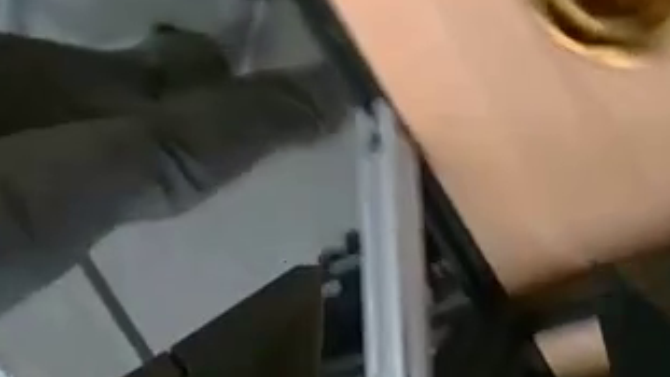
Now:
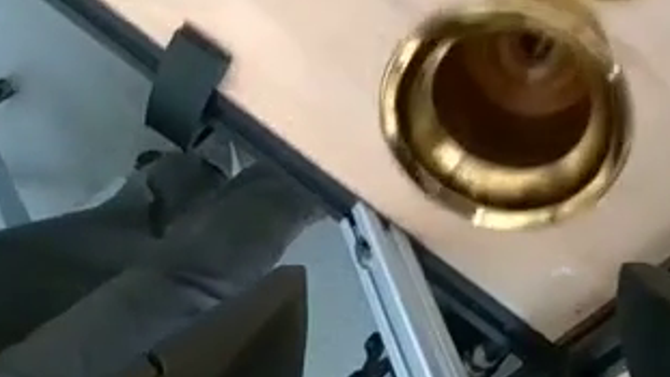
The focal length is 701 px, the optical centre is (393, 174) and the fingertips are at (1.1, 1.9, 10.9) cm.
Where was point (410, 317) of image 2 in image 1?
[396, 229]
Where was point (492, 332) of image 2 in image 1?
[456, 263]
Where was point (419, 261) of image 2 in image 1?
[420, 178]
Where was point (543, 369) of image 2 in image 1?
[486, 312]
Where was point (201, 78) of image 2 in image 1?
out of view
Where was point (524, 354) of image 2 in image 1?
[475, 294]
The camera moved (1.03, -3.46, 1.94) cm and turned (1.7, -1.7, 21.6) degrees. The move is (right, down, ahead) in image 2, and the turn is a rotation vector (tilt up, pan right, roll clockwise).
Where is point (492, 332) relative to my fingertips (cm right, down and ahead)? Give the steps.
Same point in image 1: (456, 263)
Lens distortion: small
Corrected for the turn = (456, 263) rotated by (-1.7, 1.7, -21.6) degrees = (509, 250)
Parallax in y = 250 - 332 = -82 px
Pixels from centre = 250 - 174 = 76 px
Depth = (focal length × move down - pixels from centre × move ahead) / parallax = (701 × (-3.46) - 76 × 1.94) / (-82) = (-2425.46 - 147.44) / (-82) = -2572.9 / (-82) = 31.4 cm
Right of the camera = (x - centre x) × depth / focal length = (492 - 393) × 31.4 / 701 = 4.4 cm
Down from the camera = (y - centre y) × depth / focal length = (332 - 174) × 31.4 / 701 = 7.1 cm
From the fingertips = (right, down, depth) - fingertips = (4.4, 7.1, 31.4) - (1.1, 1.9, 10.9) = (3.3, 5.2, 20.5) cm
Would the fingertips close on that exact spot? no
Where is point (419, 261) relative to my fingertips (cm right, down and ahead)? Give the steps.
Same point in image 1: (420, 178)
Lens distortion: small
Corrected for the turn = (420, 178) rotated by (-1.7, 1.7, -21.6) degrees = (444, 184)
Parallax in y = 184 - 261 = -77 px
Pixels from centre = 184 - 174 = 10 px
Depth = (focal length × move down - pixels from centre × move ahead) / parallax = (701 × (-3.46) - 10 × 1.94) / (-77) = (-2425.46 - 19.4) / (-77) = -2444.86 / (-77) = 31.8 cm
Right of the camera = (x - centre x) × depth / focal length = (419 - 393) × 31.8 / 701 = 1.2 cm
Down from the camera = (y - centre y) × depth / focal length = (261 - 174) × 31.8 / 701 = 3.9 cm
From the fingertips = (right, down, depth) - fingertips = (1.2, 3.9, 31.8) - (1.1, 1.9, 10.9) = (0.1, 2.0, 20.9) cm
Would the fingertips close on that exact spot? no
